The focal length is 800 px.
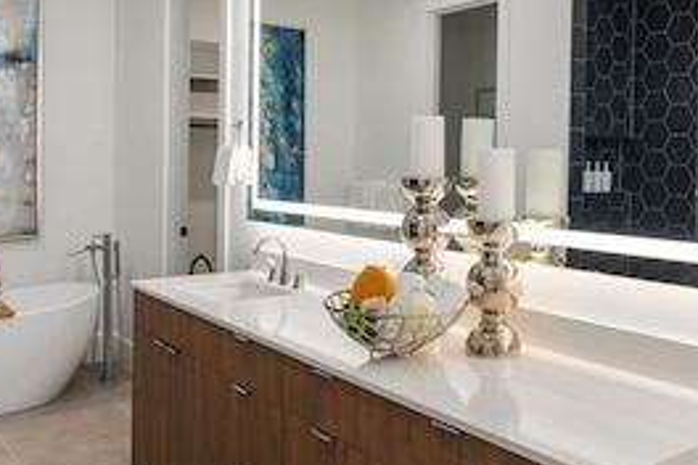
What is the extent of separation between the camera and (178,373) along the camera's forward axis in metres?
2.91

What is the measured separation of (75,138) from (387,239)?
280 centimetres

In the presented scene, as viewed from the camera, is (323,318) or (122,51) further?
(122,51)

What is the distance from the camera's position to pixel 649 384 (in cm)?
183

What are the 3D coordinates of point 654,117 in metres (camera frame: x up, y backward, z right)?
(0.28, -1.92, 0.75)

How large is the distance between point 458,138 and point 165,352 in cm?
136

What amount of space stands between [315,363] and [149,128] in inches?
108

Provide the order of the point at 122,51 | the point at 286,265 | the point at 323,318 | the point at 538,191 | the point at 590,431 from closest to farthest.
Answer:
the point at 590,431, the point at 538,191, the point at 323,318, the point at 286,265, the point at 122,51

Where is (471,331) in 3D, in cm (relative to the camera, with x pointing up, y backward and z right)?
(-25, -217, 33)

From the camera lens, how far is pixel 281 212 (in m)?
3.39

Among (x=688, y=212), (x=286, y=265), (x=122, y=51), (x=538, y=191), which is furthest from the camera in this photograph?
(x=122, y=51)

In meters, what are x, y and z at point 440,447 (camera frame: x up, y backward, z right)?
(-0.43, -1.71, 0.19)

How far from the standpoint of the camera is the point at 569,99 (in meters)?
2.07

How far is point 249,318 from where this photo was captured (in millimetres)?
2570

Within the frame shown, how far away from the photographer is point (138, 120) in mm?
4620

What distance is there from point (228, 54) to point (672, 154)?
2.19 meters

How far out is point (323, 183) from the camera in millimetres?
3111

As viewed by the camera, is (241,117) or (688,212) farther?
(241,117)

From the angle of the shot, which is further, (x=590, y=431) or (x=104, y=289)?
(x=104, y=289)

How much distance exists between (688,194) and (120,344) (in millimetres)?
3891

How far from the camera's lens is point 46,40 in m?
4.74

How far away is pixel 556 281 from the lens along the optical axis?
217 centimetres

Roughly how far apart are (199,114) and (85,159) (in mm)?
752
